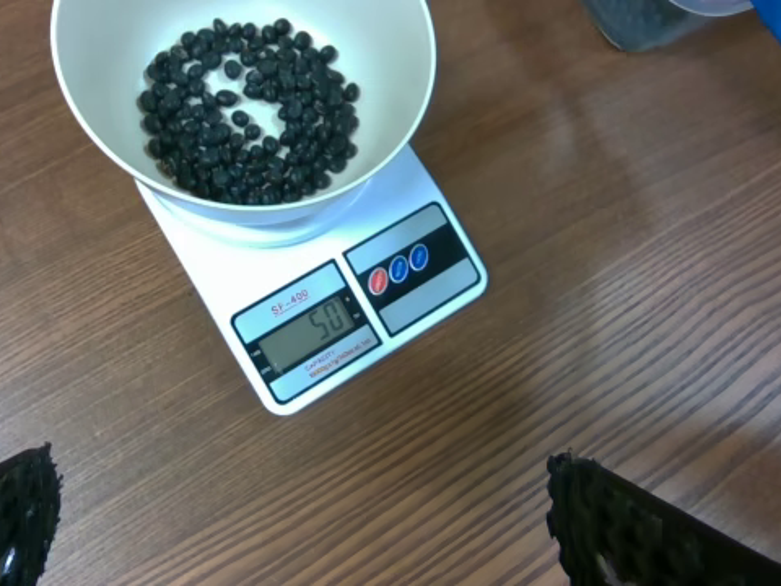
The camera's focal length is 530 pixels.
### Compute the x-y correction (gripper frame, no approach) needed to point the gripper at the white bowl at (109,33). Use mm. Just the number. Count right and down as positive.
-100, -74

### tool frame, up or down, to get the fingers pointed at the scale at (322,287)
down

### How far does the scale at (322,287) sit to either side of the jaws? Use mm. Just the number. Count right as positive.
4

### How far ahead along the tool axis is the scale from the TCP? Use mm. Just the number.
196

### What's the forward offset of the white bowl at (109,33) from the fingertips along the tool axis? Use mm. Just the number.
213

